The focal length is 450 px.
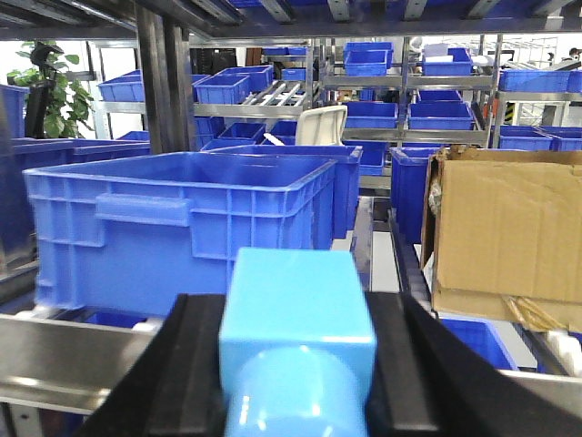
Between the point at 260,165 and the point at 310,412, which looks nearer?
the point at 310,412

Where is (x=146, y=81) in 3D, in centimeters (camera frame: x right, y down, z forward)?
(-34.0, -29.3, 106.5)

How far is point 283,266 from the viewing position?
0.361 feet

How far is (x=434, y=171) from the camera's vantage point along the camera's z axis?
1.862 ft

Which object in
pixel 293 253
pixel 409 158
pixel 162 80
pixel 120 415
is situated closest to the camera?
pixel 120 415

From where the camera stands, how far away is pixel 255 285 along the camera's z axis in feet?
0.335

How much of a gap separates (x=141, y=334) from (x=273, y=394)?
1.262ft

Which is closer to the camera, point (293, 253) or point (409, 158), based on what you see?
point (293, 253)

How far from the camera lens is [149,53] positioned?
1.049m

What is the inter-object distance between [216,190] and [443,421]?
1.251ft

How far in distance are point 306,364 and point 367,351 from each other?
0.013 metres

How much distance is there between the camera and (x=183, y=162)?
879 millimetres

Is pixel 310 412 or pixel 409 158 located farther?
pixel 409 158

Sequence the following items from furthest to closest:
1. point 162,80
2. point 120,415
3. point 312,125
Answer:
point 312,125 → point 162,80 → point 120,415

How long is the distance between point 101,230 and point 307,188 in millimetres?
232

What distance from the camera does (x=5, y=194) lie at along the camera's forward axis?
579mm

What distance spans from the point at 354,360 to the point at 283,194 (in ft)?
1.159

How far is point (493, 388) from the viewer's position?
0.075m

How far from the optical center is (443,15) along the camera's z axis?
1.052m

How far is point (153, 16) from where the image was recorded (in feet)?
3.367

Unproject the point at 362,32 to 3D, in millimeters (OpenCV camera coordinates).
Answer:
(179, -426, 1105)

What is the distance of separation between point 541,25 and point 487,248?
28.71 inches

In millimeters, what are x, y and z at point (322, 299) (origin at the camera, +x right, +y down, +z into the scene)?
(7, 21, 98)
